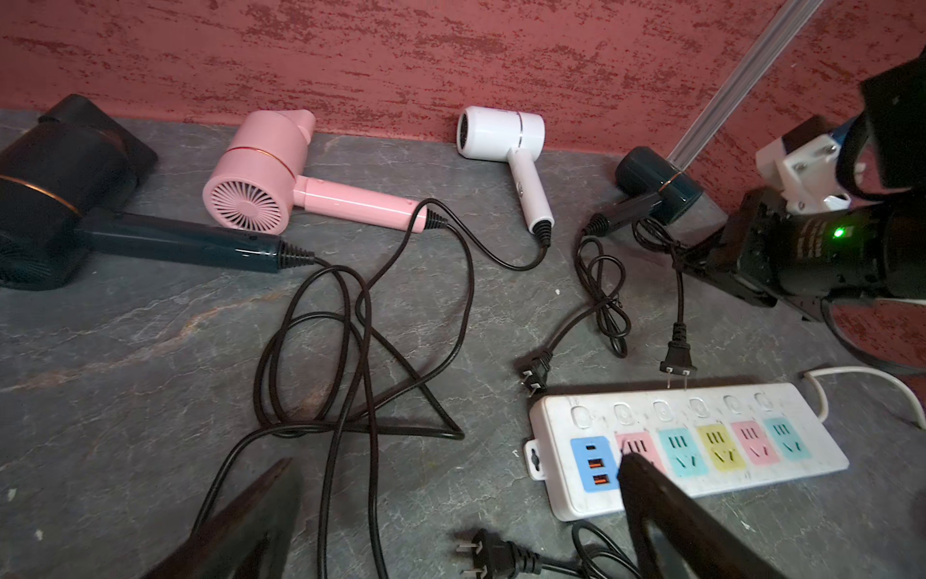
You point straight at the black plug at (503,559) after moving 27 mm to the right and 147 mm down.
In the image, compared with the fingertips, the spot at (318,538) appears lower.
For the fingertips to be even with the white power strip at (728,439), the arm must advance 134 mm.
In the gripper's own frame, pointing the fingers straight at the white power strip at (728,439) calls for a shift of 234 mm to the right and 150 mm down.
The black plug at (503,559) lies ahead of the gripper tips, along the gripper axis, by 47 mm.
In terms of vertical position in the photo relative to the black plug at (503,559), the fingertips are further up.
